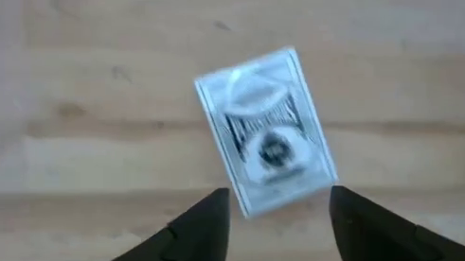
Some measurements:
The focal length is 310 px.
Along the camera's viewing axis, the white card pack is 19.9 cm out.
Measured across, the white card pack comes to 6.9 cm.
